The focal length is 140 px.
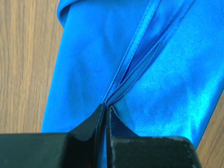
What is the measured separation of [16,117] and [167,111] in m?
0.191

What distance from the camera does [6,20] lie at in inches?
6.05

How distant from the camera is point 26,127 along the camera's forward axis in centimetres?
18.1

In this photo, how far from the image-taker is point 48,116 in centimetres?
15.4

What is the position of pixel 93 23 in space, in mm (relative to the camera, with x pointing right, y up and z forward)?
(-20, 60, 133)

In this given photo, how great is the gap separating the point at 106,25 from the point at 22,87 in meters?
0.128

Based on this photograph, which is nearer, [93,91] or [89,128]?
[89,128]

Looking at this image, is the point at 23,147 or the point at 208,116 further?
the point at 208,116

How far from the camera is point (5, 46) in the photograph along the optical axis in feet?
0.528

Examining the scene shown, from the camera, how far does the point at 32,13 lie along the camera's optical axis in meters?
0.147

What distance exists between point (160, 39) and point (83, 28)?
7.6 centimetres

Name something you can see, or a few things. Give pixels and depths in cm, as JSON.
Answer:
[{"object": "napkin", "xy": [83, 70], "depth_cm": 14.0}]

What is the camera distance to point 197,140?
0.145 m

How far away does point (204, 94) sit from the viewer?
132 millimetres

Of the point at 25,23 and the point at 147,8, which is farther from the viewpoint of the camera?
the point at 25,23

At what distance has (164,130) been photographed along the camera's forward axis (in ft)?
0.473

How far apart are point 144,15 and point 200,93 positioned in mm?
92

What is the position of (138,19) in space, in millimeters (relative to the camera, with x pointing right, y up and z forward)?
(23, 61, 127)
